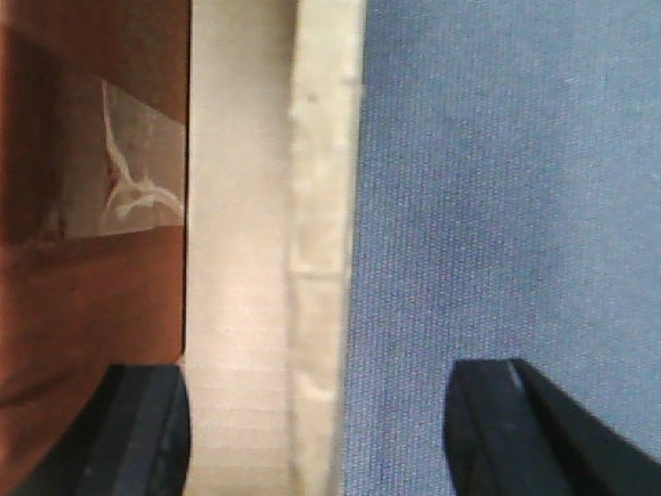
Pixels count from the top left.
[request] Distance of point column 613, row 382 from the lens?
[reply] 11.2 in.
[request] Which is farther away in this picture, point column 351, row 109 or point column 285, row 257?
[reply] Point column 285, row 257.
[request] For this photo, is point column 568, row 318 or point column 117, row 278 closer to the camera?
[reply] Point column 117, row 278.
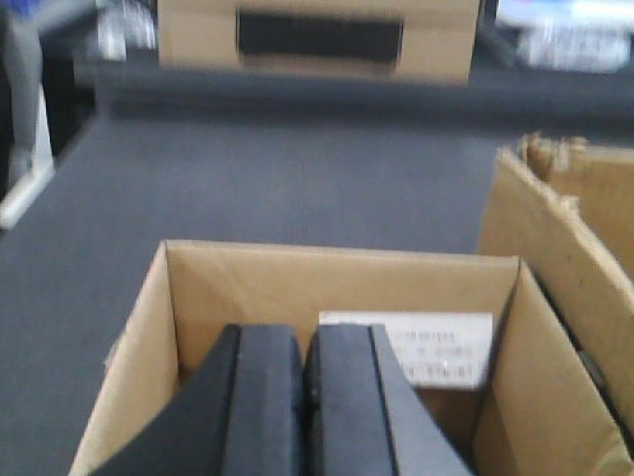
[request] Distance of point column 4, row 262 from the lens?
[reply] 23.1 in.
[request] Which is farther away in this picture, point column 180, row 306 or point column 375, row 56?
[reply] Point column 375, row 56.
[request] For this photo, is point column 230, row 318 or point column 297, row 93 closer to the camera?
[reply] Point column 230, row 318.
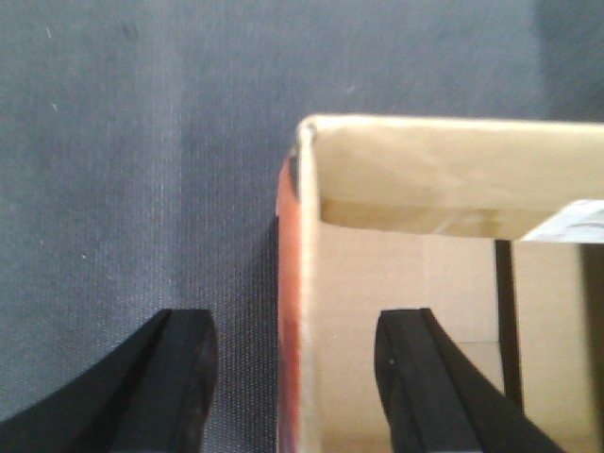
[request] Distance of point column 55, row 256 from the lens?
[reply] 9.8 in.
